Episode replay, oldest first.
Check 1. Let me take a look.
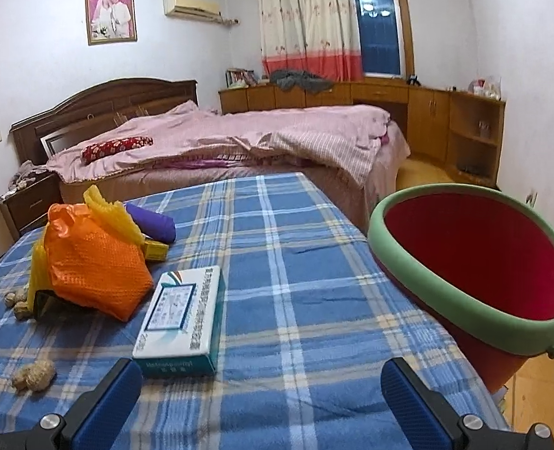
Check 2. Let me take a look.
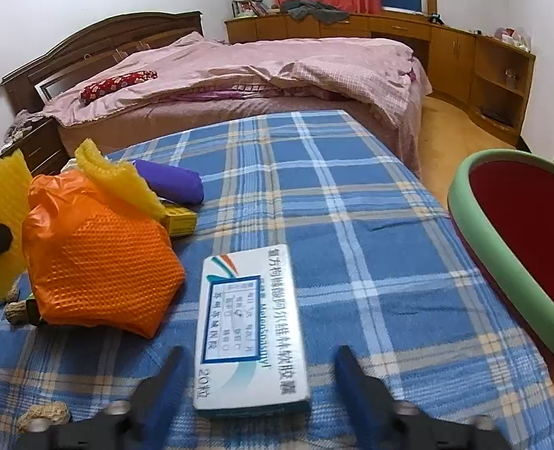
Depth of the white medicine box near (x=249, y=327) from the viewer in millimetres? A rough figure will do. 127 mm
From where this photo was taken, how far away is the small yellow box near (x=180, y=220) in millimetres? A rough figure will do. 199 mm
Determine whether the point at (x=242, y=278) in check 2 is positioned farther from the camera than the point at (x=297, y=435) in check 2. Yes
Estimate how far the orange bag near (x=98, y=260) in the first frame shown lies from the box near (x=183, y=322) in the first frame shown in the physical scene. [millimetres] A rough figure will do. 88 mm
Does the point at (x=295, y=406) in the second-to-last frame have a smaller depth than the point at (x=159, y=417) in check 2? No
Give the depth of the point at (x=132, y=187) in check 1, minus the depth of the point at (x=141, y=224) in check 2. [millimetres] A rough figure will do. 1051 mm
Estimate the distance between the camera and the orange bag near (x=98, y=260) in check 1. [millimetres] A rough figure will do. 190 mm
